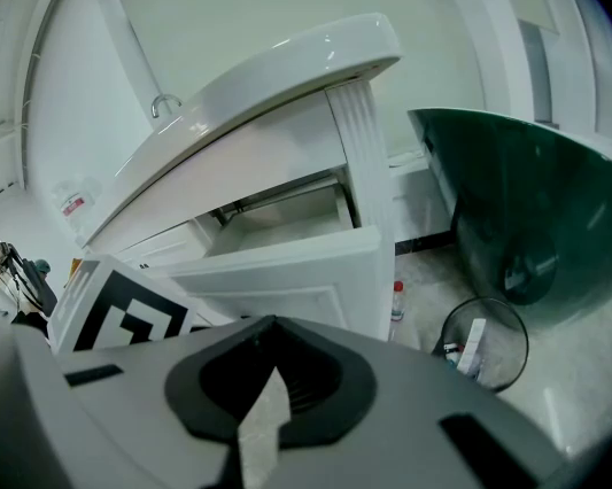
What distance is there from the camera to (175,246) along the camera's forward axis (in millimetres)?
306

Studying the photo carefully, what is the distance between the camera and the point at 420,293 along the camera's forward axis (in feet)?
2.174

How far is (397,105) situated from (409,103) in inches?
2.10

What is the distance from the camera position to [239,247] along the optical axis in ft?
1.139

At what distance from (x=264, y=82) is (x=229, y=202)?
6.53 inches

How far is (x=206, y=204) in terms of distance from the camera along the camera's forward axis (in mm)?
238

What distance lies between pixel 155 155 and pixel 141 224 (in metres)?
0.212

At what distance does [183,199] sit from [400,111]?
2.746 ft

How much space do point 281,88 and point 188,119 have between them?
0.103 m

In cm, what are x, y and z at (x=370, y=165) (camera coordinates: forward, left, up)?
(19.2, -7.8, 9.2)

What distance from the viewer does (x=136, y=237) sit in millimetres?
299

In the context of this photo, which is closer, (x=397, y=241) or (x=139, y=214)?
(x=139, y=214)

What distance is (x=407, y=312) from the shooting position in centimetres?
62.9

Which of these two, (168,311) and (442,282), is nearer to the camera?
(168,311)

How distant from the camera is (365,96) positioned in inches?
5.66

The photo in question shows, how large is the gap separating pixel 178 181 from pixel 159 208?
0.085m

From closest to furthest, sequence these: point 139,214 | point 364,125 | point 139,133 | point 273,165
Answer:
1. point 364,125
2. point 273,165
3. point 139,214
4. point 139,133

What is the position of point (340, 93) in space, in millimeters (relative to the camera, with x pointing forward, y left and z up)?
(144, -40, 155)

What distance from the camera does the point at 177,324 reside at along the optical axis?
0.287ft

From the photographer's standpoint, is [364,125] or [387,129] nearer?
[364,125]

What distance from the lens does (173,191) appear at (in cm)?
22.3

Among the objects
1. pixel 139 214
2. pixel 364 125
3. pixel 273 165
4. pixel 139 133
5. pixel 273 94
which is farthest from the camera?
pixel 139 133

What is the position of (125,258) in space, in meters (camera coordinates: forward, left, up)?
(0.364, 0.543, -0.052)
